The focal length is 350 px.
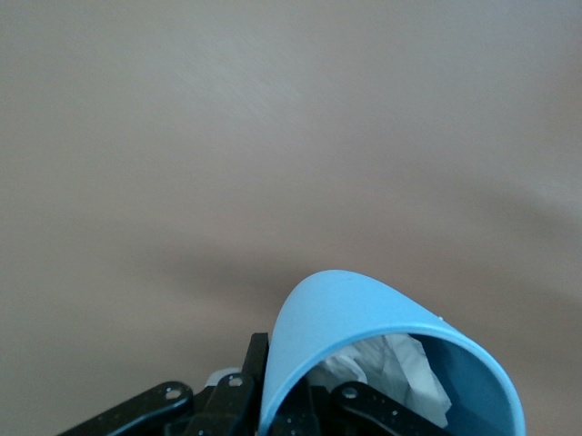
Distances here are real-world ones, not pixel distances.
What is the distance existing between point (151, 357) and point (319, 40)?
0.307 m

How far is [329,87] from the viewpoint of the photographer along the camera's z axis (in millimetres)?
289

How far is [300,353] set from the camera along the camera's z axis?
0.104 metres

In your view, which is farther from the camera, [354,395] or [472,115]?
[472,115]

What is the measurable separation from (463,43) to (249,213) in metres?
0.228

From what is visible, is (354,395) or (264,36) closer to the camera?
(354,395)

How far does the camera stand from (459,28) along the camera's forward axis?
0.949ft

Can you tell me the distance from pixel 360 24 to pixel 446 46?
7.5cm

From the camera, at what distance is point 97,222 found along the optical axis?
0.292m

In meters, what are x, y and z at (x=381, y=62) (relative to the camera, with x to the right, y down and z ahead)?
(0.072, -0.132, 0.289)

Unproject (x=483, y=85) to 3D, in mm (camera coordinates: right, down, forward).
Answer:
(161, -116, 296)

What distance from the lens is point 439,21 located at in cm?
28.8

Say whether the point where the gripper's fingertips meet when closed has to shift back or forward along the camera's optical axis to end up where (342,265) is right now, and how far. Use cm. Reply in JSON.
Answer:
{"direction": "forward", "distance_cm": 14.6}

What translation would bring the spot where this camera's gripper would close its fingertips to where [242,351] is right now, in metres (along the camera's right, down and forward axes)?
(-0.036, 0.054, 0.151)

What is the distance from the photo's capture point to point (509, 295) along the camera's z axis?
0.324 metres

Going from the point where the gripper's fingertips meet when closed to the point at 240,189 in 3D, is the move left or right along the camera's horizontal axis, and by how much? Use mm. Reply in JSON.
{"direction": "left", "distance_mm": 34}

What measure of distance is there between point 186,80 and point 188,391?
244 mm

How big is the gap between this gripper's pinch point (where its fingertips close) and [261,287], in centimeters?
14.6

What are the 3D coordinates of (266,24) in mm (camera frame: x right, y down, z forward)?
(-22, -158, 280)

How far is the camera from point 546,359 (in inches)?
13.23

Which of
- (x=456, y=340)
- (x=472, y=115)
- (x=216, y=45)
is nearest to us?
(x=456, y=340)

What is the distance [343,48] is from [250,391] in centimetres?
26.7

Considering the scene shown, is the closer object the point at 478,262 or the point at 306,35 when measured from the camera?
the point at 306,35

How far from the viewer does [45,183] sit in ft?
0.935

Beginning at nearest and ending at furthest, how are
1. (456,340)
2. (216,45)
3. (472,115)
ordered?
(456,340) → (216,45) → (472,115)

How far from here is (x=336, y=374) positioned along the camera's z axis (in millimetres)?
130

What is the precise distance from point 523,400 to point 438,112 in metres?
0.289
